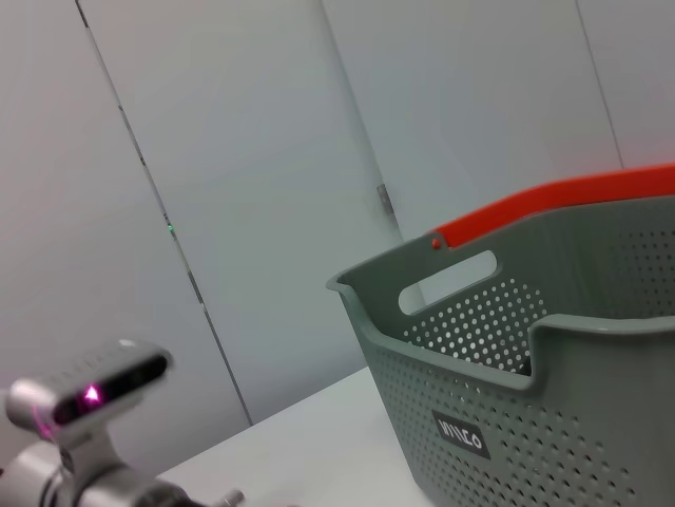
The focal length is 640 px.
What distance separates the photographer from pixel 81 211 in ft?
2.63

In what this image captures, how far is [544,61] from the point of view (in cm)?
60.2

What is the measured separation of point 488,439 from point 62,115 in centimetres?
65.5

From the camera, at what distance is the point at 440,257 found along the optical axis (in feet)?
1.95

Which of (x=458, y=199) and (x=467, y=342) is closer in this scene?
(x=467, y=342)

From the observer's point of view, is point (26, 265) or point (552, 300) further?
point (26, 265)

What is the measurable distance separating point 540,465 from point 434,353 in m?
0.09

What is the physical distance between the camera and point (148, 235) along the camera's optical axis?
830 mm

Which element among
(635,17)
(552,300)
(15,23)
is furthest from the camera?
(15,23)

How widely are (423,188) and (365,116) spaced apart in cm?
13.9

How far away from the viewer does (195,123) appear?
0.83 meters

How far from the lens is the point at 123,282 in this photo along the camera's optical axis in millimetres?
827

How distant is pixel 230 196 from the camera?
0.86 metres

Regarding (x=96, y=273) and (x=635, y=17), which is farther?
(x=96, y=273)

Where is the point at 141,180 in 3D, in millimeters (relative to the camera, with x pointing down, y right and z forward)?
(-98, -258, 820)

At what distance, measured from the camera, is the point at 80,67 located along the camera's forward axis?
0.78 meters

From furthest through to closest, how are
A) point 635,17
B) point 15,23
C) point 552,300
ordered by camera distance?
point 15,23 > point 552,300 > point 635,17

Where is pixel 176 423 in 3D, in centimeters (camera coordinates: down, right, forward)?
(22.4, -22.6, 86.8)

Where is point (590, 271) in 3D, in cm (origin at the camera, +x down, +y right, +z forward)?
(1.4, 23.0, 60.1)

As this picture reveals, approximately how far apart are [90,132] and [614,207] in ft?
1.99

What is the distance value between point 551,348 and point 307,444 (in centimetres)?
50.0

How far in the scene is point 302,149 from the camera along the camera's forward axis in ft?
2.88

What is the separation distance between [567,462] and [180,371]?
2.105 ft
